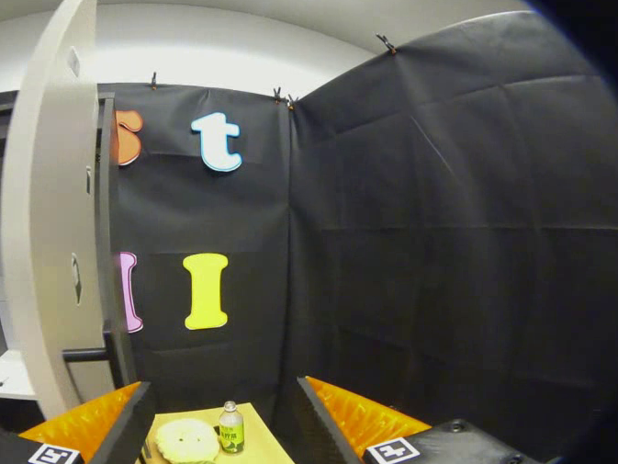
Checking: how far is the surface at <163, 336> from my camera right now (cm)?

86.6 centimetres

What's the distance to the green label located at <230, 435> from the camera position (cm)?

54.8 centimetres

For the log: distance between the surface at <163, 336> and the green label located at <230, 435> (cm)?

47.7 centimetres

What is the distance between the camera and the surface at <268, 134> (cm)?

112.7 centimetres

